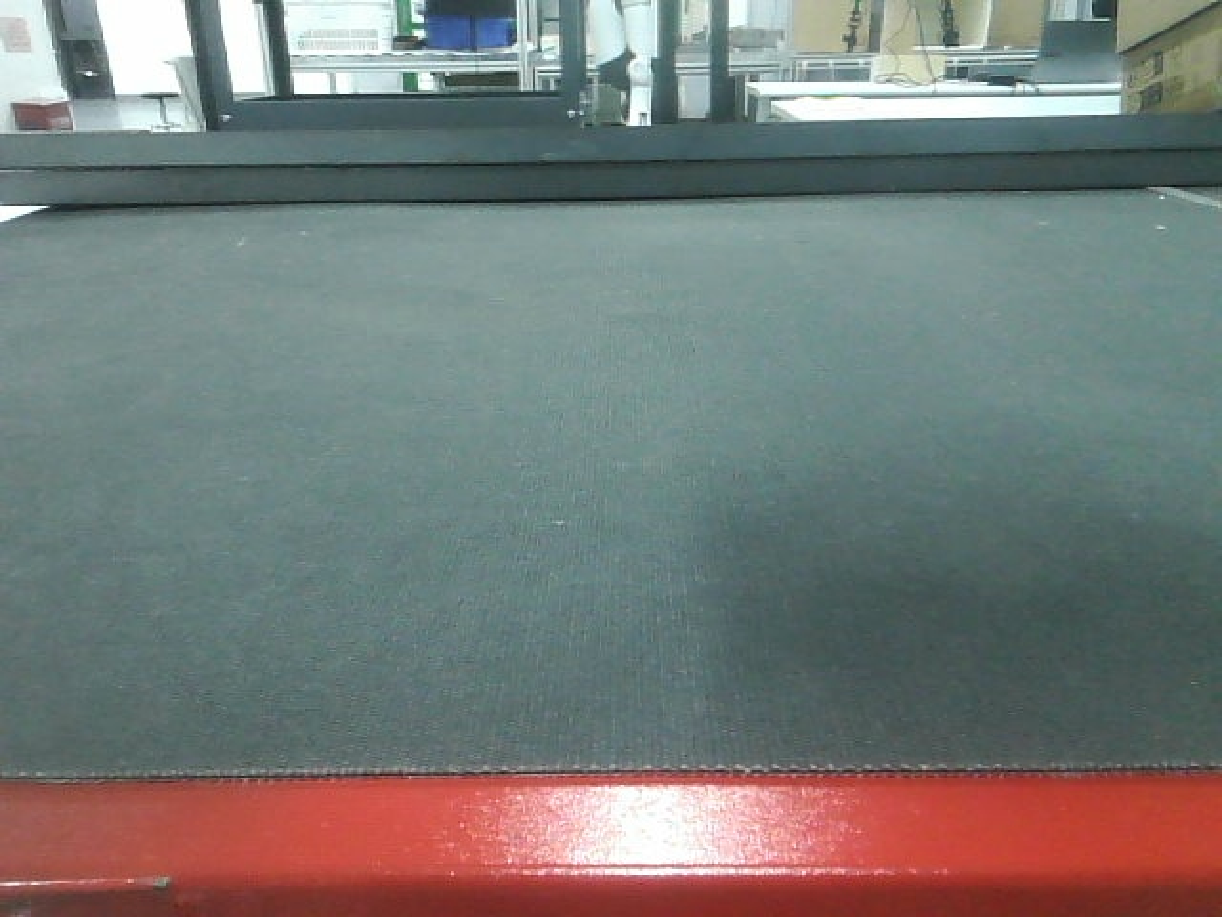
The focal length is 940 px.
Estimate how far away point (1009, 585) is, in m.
0.334
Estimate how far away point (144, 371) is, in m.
0.573
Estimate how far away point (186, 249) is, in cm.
88.3
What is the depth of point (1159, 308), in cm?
64.6
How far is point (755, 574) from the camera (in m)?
0.348
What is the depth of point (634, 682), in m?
0.290
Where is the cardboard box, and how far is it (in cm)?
(1167, 54), 110.0 cm
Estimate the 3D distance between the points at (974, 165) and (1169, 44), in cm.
29.1
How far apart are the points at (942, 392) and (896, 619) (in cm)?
23.3
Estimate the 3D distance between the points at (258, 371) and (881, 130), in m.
0.761
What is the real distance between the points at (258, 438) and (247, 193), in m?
0.743
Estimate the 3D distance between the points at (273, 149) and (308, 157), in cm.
3.9
